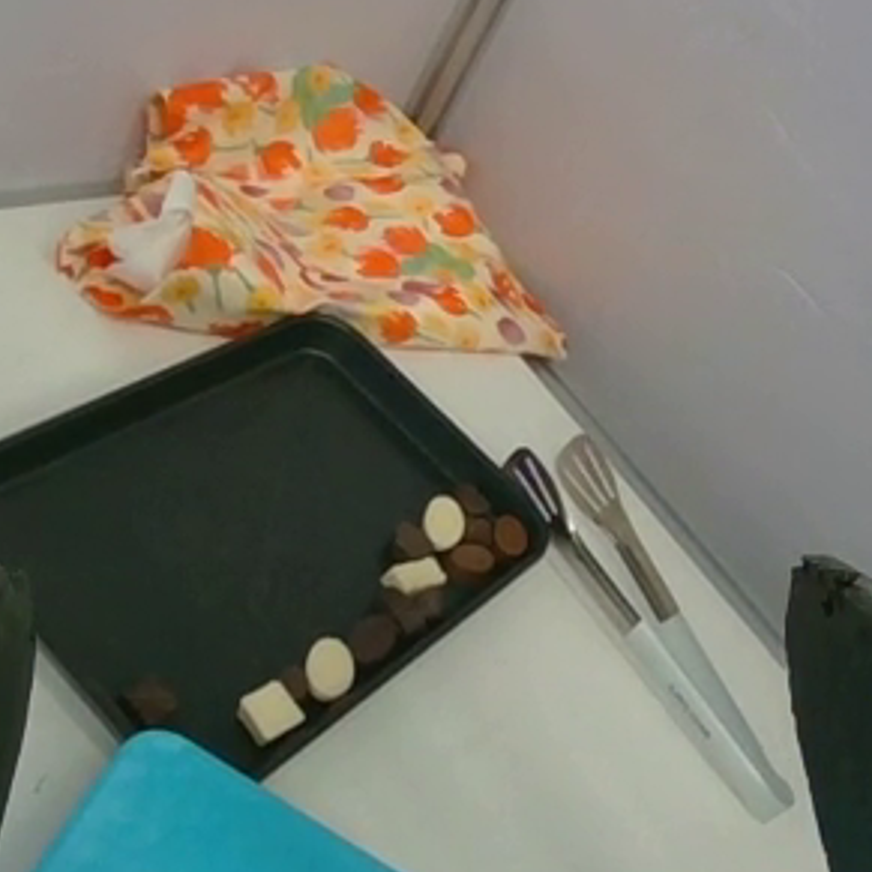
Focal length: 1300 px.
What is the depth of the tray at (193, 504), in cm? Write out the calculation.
Real size ≈ 23.7 cm
Opposite edges: (133, 387), (377, 687)
Apparent size = √((377 − 133)² + (687 − 387)²) = 387 px
Distance = focal length × real size ÷ apparent size = 1300 × 23.7 ÷ 387 = 79.6 cm
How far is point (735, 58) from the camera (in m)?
0.933
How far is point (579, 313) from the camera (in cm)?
108.4
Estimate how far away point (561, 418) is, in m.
0.987
